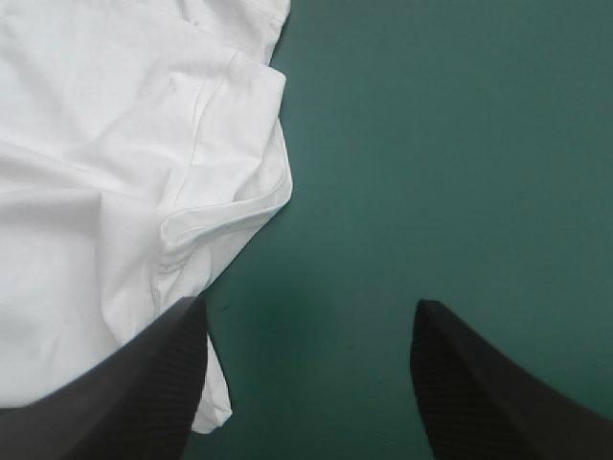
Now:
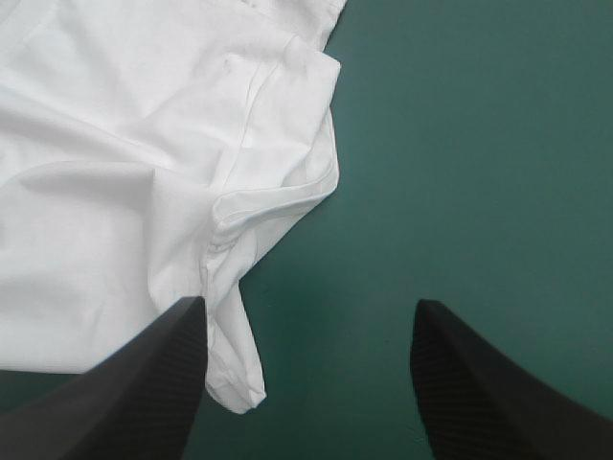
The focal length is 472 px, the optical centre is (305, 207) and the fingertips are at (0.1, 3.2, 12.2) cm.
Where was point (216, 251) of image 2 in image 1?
[167, 272]
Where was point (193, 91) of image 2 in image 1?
[139, 112]
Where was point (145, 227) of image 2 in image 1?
[96, 253]
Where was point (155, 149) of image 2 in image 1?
[102, 173]
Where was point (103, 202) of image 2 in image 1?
[53, 230]
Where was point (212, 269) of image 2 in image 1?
[163, 290]
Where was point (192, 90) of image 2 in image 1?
[137, 111]
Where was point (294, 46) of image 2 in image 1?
[238, 61]
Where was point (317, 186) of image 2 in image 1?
[271, 198]
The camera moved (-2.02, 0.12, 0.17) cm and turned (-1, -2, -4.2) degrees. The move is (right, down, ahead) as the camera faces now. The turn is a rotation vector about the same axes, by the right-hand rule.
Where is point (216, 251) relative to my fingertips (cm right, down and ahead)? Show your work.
Match in image 1: (167, 272)
Lens distortion: small
Corrected for the turn = (167, 272) rotated by (1, 2, 4.2) degrees = (181, 253)
Shift in x = 181 − 216 = -35 px
Pixels from centre = 181 − 305 = -124 px
Depth = (focal length × move right − pixels from centre × move ahead) ÷ shift = (472 × (-2.02) − (-124) × 0.17) ÷ (-35) = (-953.44 − (-21.08)) ÷ (-35) = -932.36 ÷ (-35) = 26.6 cm
Right of the camera = (x − centre x) × depth ÷ focal length = (216 − 305) × 26.6 ÷ 472 = -5.0 cm
Down from the camera = (y − centre y) × depth ÷ focal length = (251 − 207) × 26.6 ÷ 472 = 2.5 cm
Offset = (right, down, depth) − fingertips = (-5.0, 2.5, 26.6) − (0.1, 3.2, 12.2) = (-5.1, -0.7, 14.4) cm
Would the fingertips close on that exact spot? no
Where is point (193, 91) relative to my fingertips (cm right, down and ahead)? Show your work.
Match in image 1: (139, 112)
Lens distortion: small
Corrected for the turn = (139, 112) rotated by (1, 2, 4.2) degrees = (164, 93)
Shift in x = 164 − 193 = -29 px
Pixels from centre = 164 − 305 = -141 px
Depth = (focal length × move right − pixels from centre × move ahead) ÷ shift = (472 × (-2.02) − (-141) × 0.17) ÷ (-29) = (-953.44 − (-23.97)) ÷ (-29) = -929.47 ÷ (-29) = 32.1 cm
Right of the camera = (x − centre x) × depth ÷ focal length = (193 − 305) × 32.1 ÷ 472 = -7.6 cm
Down from the camera = (y − centre y) × depth ÷ focal length = (91 − 207) × 32.1 ÷ 472 = -7.9 cm
Offset = (right, down, depth) − fingertips = (-7.6, -7.9, 32.1) − (0.1, 3.2, 12.2) = (-7.7, -11.1, 19.9) cm
Would the fingertips close on that exact spot? no
